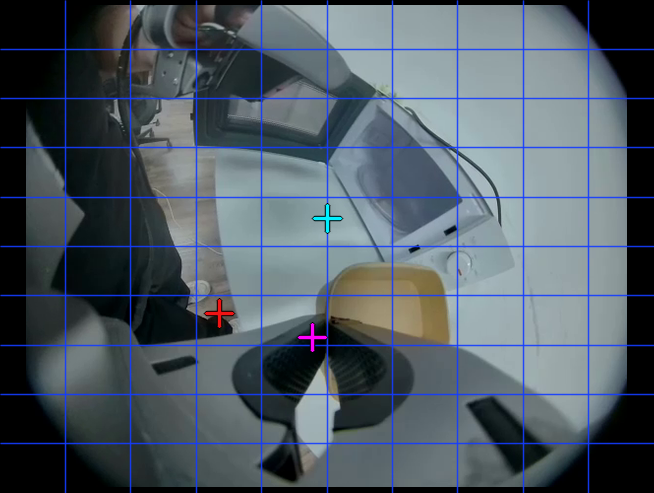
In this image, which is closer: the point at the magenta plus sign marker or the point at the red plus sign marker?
It's the point at the magenta plus sign marker.

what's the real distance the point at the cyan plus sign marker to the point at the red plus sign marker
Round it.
Best guess: 81 centimeters.

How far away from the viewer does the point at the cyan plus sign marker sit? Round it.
The depth is 34 centimeters.

